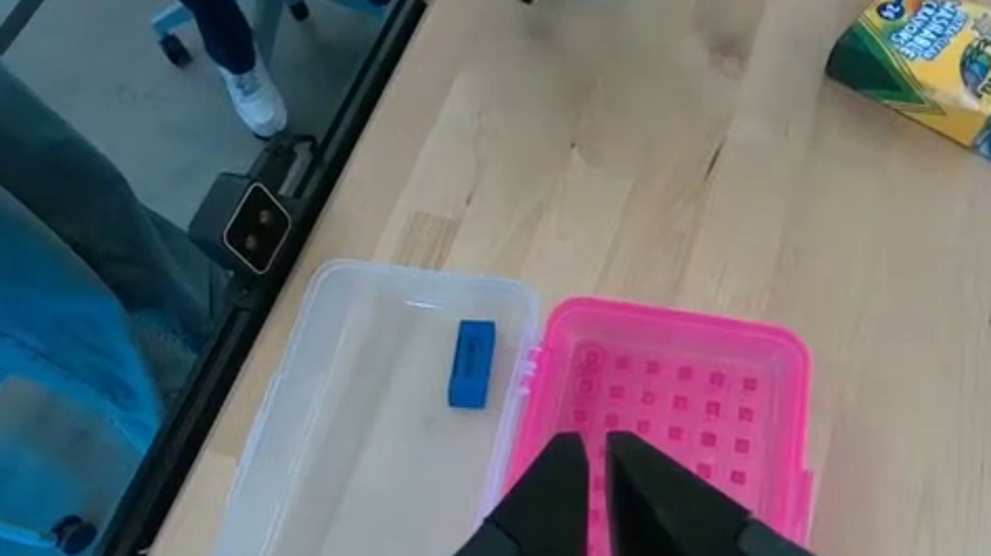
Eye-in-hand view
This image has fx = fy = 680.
what's the in-plane offset to the green-yellow crayon box at (939,57) from the tool tip's line
A) right: 0.225 metres / up: 0.079 metres
B) left: 0.225 metres / down: 0.079 metres
C) right: 0.225 metres / down: 0.079 metres
D) left: 0.225 metres / up: 0.079 metres
Answer:
A)
How far does the tiny blue eraser at (475,352) sit from the gripper fingertips?
A) 0.272 metres
B) 0.504 metres
Answer:
A)
After a 0.7 metres push forward along its pointing axis, is the end effector still shy of the green-yellow crayon box at (939,57)?
A) Yes
B) No
Answer:
B)
